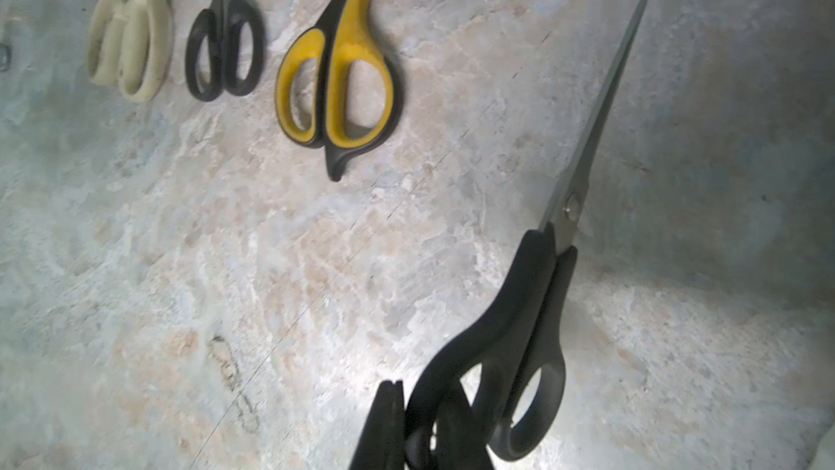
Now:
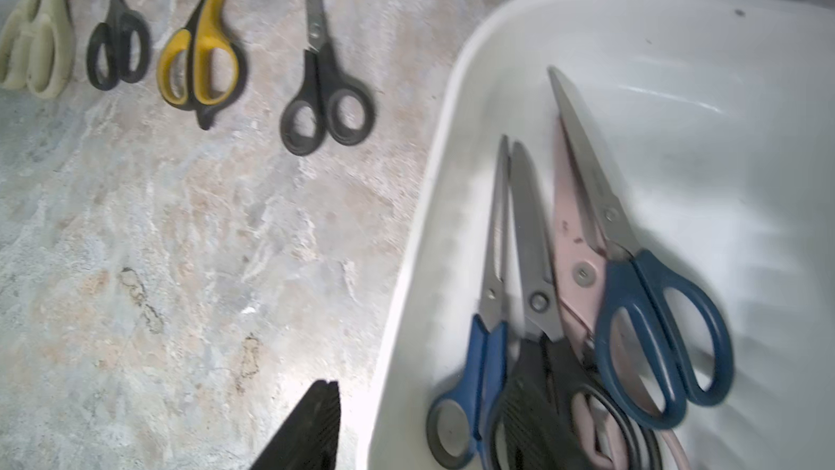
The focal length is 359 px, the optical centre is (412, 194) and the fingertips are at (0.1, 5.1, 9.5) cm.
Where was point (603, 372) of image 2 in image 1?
out of view
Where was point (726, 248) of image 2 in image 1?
out of view
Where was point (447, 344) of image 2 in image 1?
out of view
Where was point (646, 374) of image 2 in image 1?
out of view
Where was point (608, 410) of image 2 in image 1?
out of view
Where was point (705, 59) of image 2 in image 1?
out of view
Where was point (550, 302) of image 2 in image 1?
out of view
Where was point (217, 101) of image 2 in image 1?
[358, 143]
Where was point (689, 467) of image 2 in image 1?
out of view
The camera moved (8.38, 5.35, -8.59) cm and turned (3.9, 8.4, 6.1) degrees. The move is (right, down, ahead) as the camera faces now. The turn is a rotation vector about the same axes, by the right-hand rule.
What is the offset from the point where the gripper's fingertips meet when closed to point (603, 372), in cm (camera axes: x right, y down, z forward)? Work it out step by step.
Match in image 1: out of view, so can't triangulate
Depth by eye ≈ 16.5 cm
Right of the camera ≈ 8.8 cm
Down from the camera ≈ 7.6 cm
From the fingertips = (right, down, depth) − fingertips = (8.8, 7.6, 16.5) − (0.1, 5.1, 9.5) = (8.7, 2.5, 7.0) cm
If I closed now, would that point be between the fingertips? no
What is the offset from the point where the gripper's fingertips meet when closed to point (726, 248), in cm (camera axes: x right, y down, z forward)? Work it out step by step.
Match in image 1: out of view, so can't triangulate
Depth by eye ≈ 17.6 cm
Right of the camera = (x − centre x) × depth / focal length = (726 − 412) × 17.6 / 359 = 15.4 cm
Down from the camera = (y − centre y) × depth / focal length = (248 − 194) × 17.6 / 359 = 2.6 cm
From the fingertips = (right, down, depth) − fingertips = (15.4, 2.6, 17.6) − (0.1, 5.1, 9.5) = (15.3, -2.5, 8.1) cm
If I closed now, would that point be between the fingertips? no
